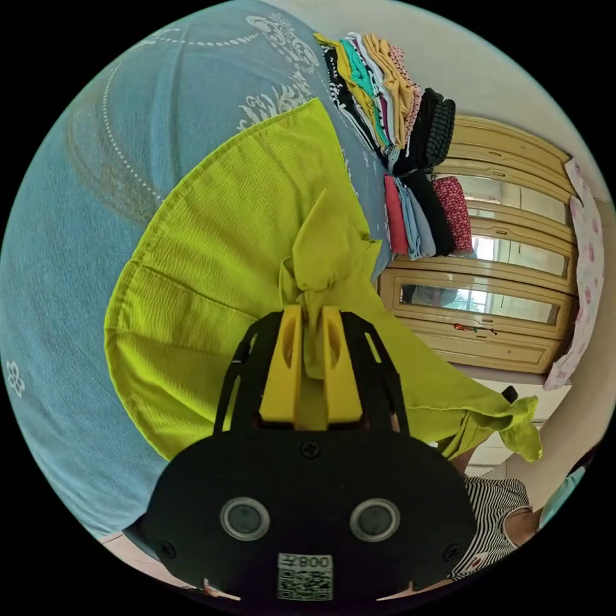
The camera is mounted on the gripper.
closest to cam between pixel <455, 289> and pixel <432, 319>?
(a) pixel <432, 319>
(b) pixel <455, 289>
b

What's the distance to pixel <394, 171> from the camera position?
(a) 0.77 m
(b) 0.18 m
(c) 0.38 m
a

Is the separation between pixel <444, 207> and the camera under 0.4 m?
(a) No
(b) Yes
a

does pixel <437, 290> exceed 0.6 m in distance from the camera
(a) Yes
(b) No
a

